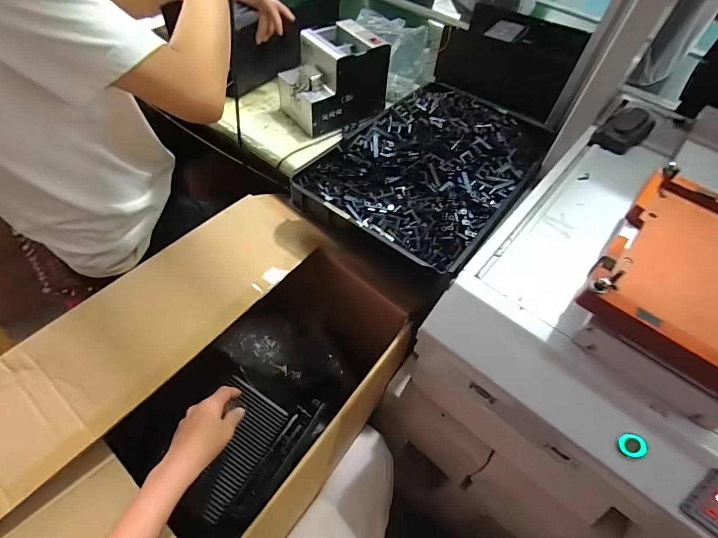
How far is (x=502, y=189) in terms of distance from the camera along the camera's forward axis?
610 mm

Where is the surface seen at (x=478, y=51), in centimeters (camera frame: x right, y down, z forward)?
(27.5, -50.0, 86.6)

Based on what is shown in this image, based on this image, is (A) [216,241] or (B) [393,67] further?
(B) [393,67]

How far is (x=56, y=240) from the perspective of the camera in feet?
2.372

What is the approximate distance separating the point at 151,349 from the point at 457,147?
22.28 inches

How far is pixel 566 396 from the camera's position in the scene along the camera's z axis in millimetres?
337

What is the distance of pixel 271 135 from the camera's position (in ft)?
2.420

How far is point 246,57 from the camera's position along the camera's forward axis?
30.38 inches

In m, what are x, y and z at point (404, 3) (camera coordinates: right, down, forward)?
(0.161, -0.938, 1.326)

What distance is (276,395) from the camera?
0.770m

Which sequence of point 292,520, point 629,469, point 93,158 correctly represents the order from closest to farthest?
point 629,469
point 292,520
point 93,158

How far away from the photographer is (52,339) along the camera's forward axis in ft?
1.672

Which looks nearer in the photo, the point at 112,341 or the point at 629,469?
the point at 629,469

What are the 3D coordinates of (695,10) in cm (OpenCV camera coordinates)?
(74.7, -57.4, 83.5)

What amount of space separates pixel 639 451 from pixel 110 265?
2.947 ft

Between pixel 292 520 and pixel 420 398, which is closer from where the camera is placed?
pixel 292 520

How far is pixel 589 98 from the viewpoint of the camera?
0.538 metres

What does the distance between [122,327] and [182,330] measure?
77 mm

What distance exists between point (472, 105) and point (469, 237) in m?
0.318

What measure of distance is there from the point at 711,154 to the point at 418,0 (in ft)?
3.987

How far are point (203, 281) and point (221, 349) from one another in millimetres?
268

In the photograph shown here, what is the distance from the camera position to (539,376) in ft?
1.135

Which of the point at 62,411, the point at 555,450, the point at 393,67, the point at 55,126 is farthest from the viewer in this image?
the point at 393,67
